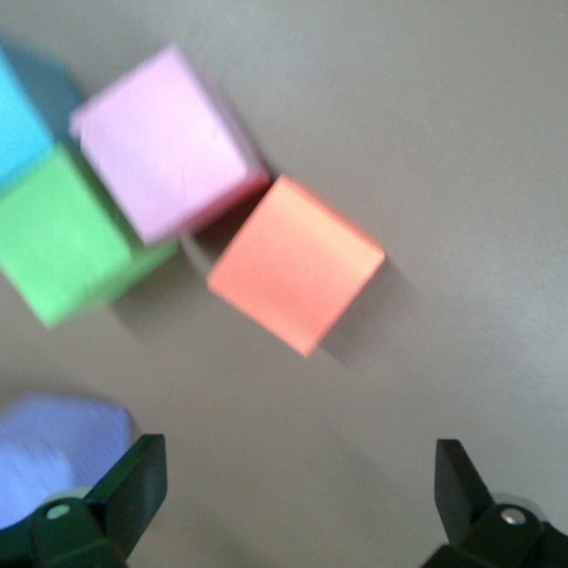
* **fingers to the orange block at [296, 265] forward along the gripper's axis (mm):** 55
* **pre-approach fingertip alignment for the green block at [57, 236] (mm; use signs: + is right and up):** (-120, +83)
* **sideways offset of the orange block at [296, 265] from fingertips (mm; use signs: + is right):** -5
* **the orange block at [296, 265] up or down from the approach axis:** up
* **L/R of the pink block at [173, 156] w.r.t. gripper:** left
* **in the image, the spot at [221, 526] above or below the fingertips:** below
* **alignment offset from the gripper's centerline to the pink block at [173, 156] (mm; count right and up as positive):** (-61, +118)
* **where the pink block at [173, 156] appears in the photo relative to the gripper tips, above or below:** above
